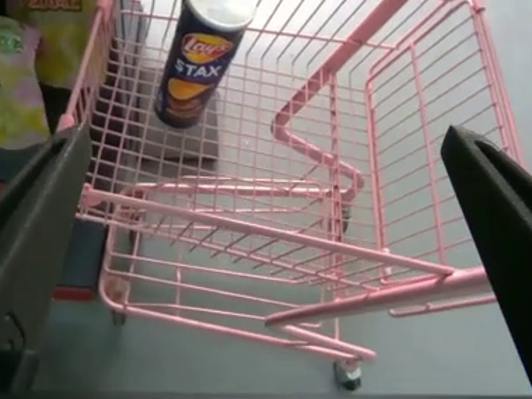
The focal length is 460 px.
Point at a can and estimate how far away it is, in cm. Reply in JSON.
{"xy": [220, 7], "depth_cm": 43.6}
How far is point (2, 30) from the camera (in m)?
0.513
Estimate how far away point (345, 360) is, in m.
1.009
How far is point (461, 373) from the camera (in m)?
1.124
